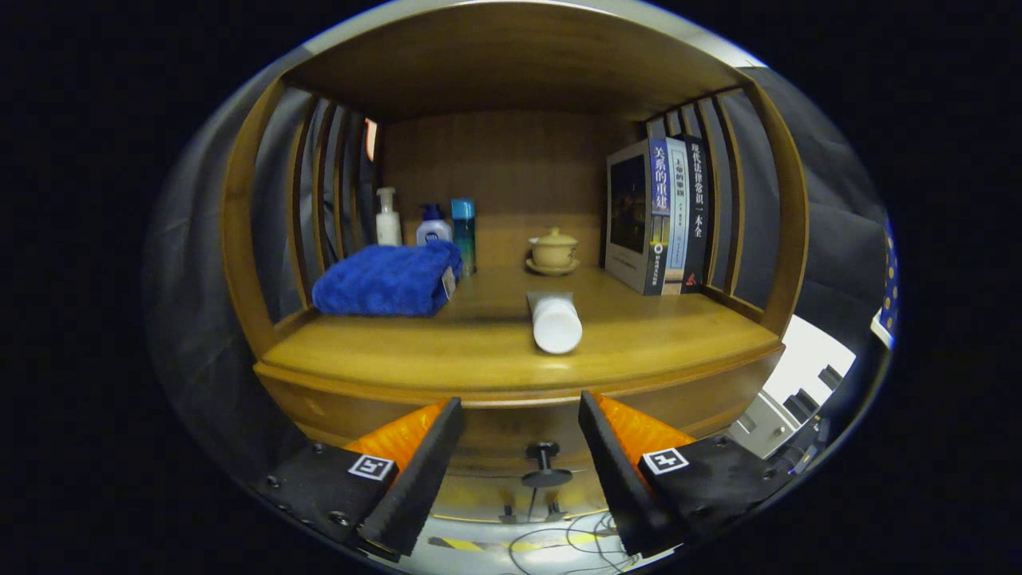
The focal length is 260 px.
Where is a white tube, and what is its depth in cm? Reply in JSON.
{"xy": [556, 321], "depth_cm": 18.7}
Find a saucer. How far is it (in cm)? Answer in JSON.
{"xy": [552, 271], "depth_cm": 41.1}
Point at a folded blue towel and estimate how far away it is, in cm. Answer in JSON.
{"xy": [387, 280], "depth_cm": 26.0}
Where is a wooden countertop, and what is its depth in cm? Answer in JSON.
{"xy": [479, 351], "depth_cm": 20.5}
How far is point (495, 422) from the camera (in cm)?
14.7
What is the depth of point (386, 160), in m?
0.41
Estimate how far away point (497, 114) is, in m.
0.39
